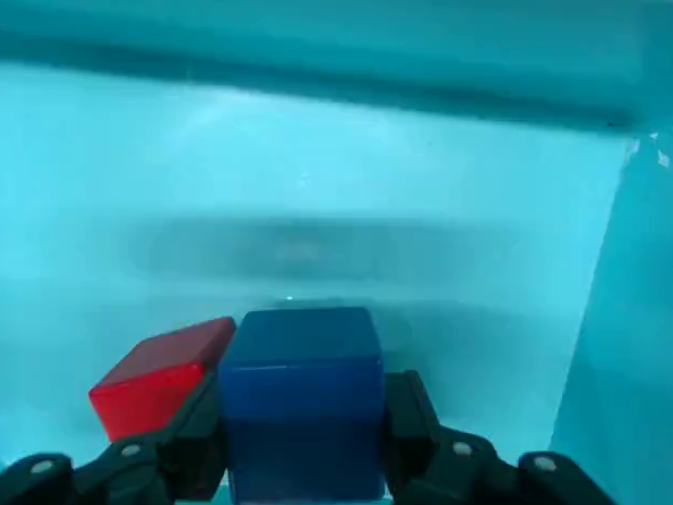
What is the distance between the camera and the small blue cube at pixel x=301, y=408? 0.116 m
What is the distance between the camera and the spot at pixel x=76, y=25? 0.157 m
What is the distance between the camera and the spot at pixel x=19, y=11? 0.151 m
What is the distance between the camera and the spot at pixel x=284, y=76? 0.183 m
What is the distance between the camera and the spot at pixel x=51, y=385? 0.216 m
